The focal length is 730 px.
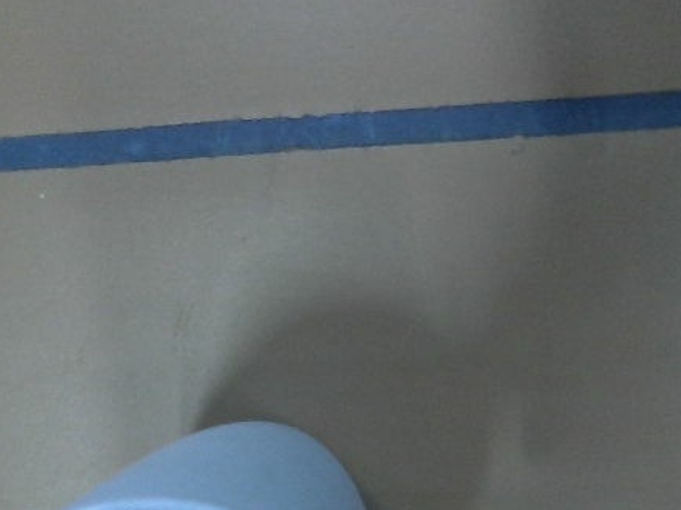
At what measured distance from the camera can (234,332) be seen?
0.218 metres

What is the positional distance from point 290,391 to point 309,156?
0.228 ft

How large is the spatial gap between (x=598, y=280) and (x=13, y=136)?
17.6cm

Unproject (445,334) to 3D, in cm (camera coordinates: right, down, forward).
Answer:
(3.1, 2.3, 21.0)

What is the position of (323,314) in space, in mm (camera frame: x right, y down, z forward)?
(-5, 17, 214)

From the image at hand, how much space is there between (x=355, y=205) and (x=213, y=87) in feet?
0.175

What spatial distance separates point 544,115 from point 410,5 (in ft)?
0.160

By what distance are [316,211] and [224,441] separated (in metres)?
0.070

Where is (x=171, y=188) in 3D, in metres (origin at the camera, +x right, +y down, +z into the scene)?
(-0.050, -0.020, 0.218)

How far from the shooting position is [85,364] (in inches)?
8.78

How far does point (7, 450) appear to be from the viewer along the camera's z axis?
22.7 cm

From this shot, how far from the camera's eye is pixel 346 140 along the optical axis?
0.211m

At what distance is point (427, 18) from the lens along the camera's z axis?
208 mm

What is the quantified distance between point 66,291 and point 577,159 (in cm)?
15.5

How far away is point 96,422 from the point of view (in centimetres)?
22.3

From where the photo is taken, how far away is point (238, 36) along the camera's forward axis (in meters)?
0.214

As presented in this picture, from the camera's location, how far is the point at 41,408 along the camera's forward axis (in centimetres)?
22.5

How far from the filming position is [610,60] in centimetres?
20.3
